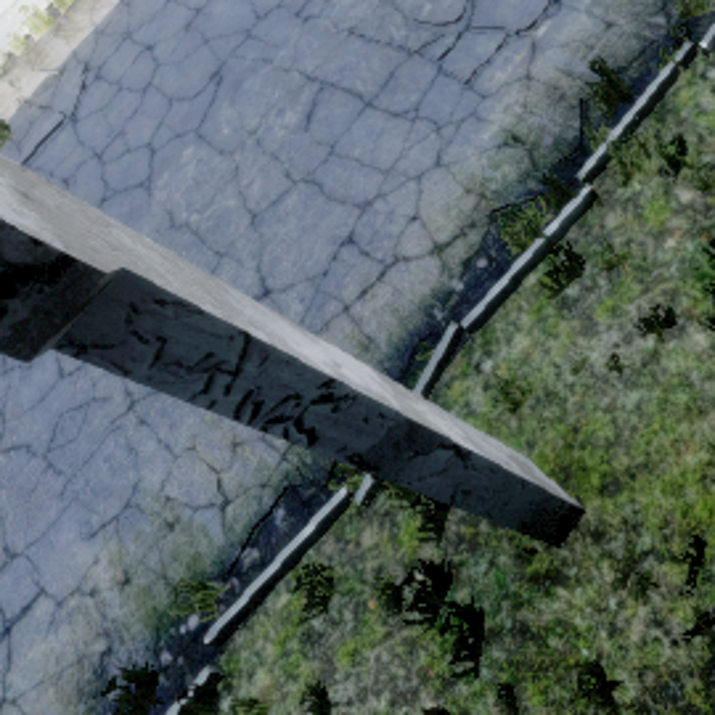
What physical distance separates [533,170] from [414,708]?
13.2 feet

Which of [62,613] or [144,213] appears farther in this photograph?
[144,213]

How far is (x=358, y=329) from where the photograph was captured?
7403mm

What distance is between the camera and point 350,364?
13.7 ft

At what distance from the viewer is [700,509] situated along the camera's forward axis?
5372mm

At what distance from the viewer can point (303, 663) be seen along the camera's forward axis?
6.68 metres

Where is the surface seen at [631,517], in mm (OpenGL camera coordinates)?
(1821, -1038, -5614)

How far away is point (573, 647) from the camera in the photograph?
18.4 feet

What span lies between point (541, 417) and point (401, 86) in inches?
148

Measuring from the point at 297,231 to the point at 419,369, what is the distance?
6.87 feet

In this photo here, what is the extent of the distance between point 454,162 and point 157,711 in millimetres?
4793

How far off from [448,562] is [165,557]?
8.70 feet

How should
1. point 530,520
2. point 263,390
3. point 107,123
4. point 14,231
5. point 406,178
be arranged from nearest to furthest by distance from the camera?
point 14,231 → point 263,390 → point 530,520 → point 406,178 → point 107,123

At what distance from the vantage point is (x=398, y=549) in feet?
21.4

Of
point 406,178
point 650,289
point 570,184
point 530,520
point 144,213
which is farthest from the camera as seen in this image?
point 144,213

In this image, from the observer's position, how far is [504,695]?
18.4 ft

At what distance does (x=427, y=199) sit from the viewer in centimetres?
746

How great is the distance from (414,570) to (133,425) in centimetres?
328

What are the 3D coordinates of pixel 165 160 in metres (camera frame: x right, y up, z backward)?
(-2.05, 2.22, -9.69)

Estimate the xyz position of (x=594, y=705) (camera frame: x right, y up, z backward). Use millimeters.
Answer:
(1480, -2072, -5431)

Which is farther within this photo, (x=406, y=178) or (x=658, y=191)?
(x=406, y=178)

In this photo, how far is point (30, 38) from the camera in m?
12.3

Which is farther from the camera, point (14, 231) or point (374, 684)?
point (374, 684)
